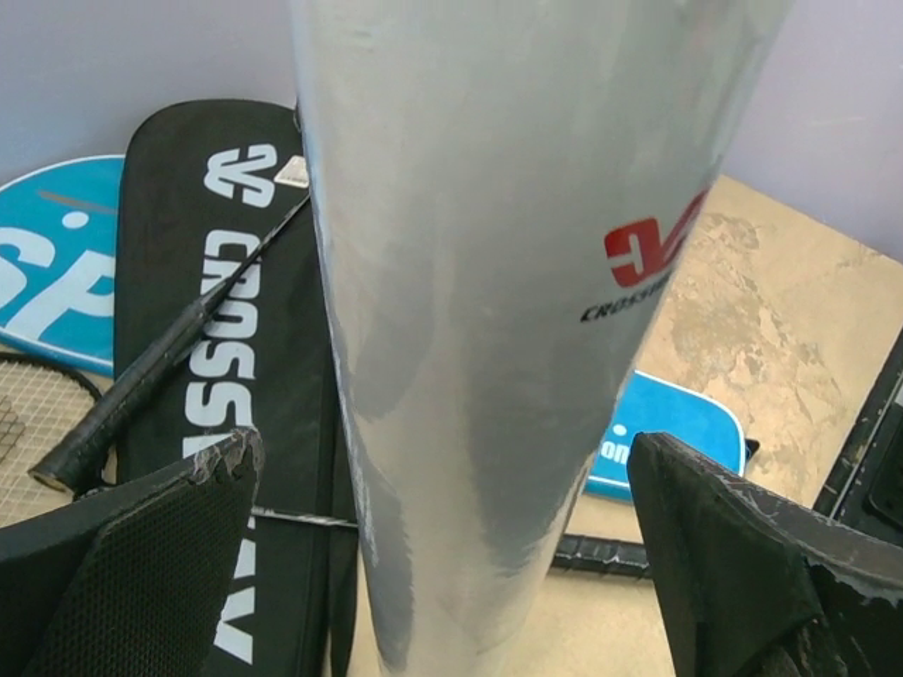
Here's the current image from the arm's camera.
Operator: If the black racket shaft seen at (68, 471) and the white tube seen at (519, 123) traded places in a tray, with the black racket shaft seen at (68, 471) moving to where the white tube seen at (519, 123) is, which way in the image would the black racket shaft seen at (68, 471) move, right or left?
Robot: right
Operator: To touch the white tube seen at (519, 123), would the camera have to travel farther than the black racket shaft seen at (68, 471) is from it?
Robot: no
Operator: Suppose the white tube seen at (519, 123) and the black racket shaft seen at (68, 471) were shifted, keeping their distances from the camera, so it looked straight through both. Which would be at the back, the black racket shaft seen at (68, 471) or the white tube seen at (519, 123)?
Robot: the black racket shaft
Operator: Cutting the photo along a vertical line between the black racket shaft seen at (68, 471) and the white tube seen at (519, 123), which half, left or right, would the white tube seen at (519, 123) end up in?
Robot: right
